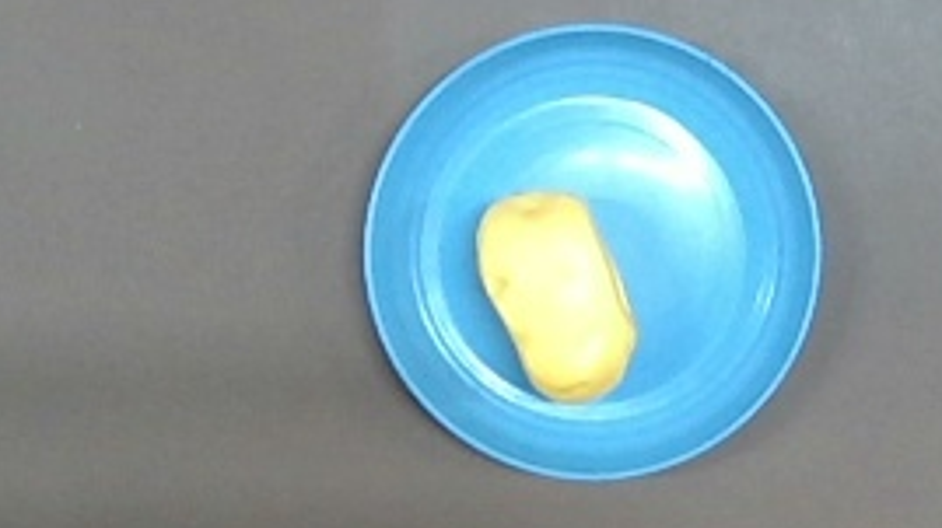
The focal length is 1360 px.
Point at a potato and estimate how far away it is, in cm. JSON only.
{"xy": [551, 288], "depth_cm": 56.0}
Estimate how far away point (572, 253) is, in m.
0.560
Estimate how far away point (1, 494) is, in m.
0.614
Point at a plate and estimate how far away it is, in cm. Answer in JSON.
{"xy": [716, 211], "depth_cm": 59.2}
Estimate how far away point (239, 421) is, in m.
0.610
